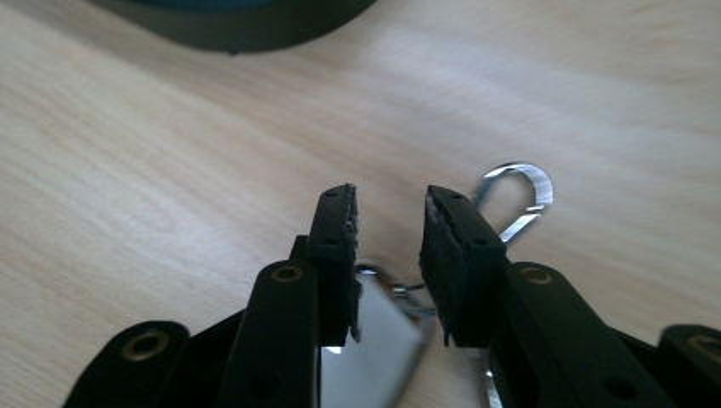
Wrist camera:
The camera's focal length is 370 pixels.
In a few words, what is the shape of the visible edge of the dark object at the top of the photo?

Curved, like an arc

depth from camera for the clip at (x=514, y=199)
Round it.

Estimated at 13 cm.

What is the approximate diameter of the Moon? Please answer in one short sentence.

The Moon is approximately 3,474 kilometres in diameter.

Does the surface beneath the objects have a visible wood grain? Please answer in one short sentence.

Yes, the surface has a visible wood grain.

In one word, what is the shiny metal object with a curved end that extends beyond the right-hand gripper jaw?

Clip

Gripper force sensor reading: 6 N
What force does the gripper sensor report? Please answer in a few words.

6 N

